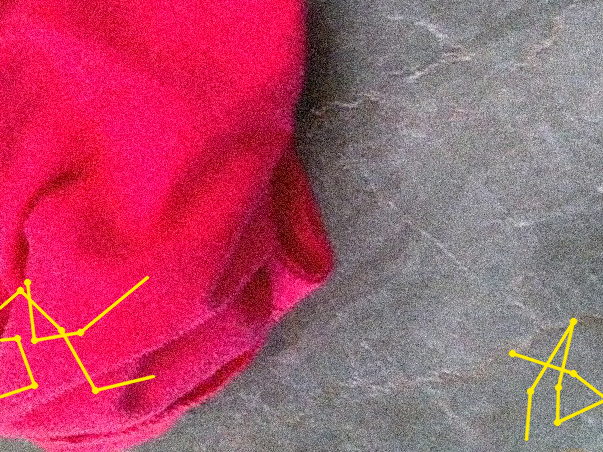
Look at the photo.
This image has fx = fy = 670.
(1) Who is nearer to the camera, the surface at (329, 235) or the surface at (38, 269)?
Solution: That would be the surface at (38, 269).
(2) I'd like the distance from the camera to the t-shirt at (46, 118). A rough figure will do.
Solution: 148 mm.
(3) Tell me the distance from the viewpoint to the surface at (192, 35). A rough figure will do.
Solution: Around 151 mm.
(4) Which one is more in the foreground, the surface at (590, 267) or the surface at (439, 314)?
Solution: I'd say the surface at (590, 267).
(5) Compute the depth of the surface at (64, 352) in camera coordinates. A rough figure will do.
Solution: Around 141 mm.
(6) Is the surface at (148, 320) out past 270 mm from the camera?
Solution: No.
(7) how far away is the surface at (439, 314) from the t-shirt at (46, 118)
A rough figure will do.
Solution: That's roughly 97 mm.
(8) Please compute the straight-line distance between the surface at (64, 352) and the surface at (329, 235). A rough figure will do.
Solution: Approximately 68 mm.
